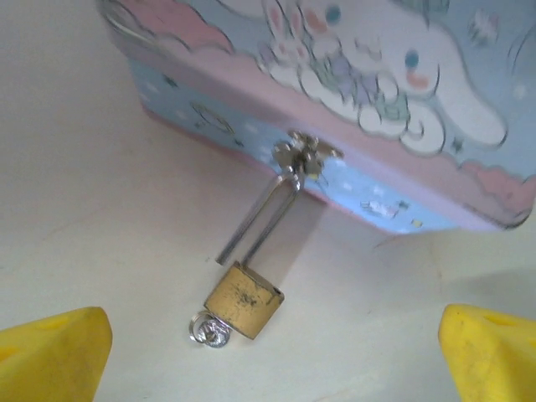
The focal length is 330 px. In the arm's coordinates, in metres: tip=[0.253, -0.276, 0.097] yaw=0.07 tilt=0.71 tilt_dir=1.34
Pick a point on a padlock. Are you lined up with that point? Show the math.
Padlock: pixel (244, 301)
Spot straight below the gripper: (242, 300)
Error right in the picture ≈ 0.001 m
Error up in the picture ≈ 0.000 m
Picture right, in the arm's axes = (cos(yaw), sin(yaw)) = (cos(0.07), sin(0.07)) = (0.998, 0.070)
Picture up, in the arm's axes = (-sin(yaw), cos(yaw)) = (-0.070, 0.998)
Move = error right × picture right + error up × picture up = 0.001 × (0.998, 0.070) + 0.000 × (-0.070, 0.998) = (0.001, 0.000) m
New position = tip + move = (0.253, -0.276) + (0.001, 0.000) = (0.254, -0.276) m
Length of the move = √(0.001² + 0.000²) = 0.001 m
Lined up (within 0.02 m)? 0.001 < 0.02, so yes
